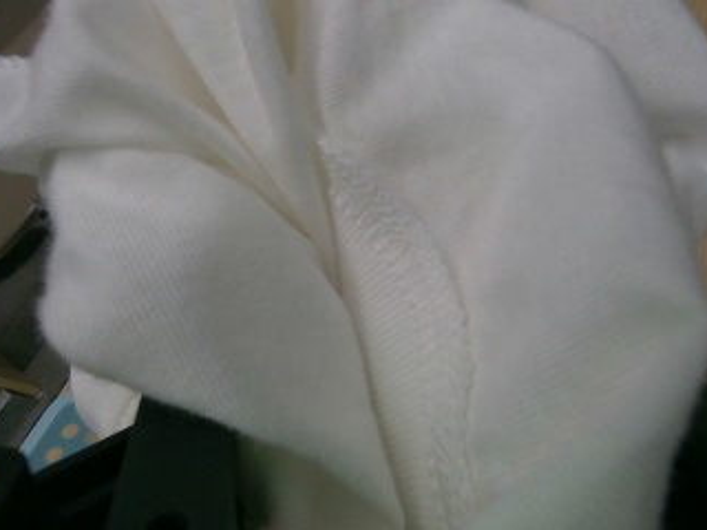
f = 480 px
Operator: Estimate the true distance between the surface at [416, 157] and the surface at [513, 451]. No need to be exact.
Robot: 4 cm
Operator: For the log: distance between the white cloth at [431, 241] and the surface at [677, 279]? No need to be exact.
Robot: 3 cm
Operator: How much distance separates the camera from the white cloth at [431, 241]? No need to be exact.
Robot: 7 cm
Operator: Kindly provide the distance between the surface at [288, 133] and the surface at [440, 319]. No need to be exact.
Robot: 4 cm
